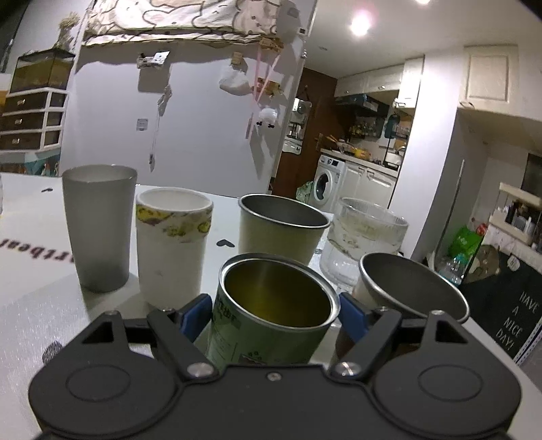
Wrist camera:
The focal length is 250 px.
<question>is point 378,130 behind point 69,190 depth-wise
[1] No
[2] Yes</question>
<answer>[2]</answer>
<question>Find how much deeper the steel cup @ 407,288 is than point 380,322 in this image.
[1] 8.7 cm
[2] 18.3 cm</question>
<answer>[1]</answer>
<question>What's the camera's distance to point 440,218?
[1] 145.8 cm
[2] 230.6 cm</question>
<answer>[1]</answer>
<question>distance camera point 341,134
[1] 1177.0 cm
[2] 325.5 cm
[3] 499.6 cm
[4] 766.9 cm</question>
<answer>[2]</answer>
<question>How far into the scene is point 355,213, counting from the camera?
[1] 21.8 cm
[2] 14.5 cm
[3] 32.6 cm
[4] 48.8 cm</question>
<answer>[1]</answer>
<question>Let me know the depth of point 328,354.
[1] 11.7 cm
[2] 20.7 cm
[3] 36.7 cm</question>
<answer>[2]</answer>
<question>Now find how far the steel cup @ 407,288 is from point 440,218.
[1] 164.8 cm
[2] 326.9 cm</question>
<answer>[1]</answer>
